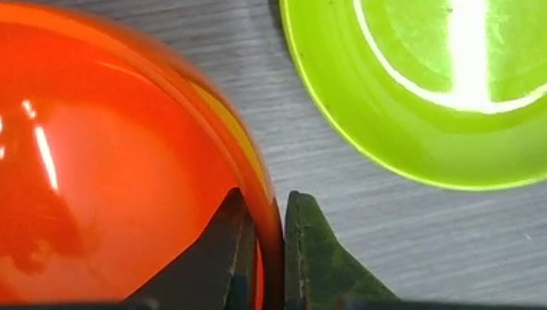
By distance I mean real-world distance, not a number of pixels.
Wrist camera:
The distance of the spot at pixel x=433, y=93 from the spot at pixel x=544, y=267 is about 4 inches.
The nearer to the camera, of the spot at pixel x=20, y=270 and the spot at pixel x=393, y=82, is the spot at pixel x=20, y=270.
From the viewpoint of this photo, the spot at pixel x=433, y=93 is 9 inches away.
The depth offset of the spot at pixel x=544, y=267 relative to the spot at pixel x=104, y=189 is 4 inches.
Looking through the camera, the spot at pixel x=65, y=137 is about 6 inches away.
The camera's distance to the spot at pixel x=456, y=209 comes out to 10 inches.
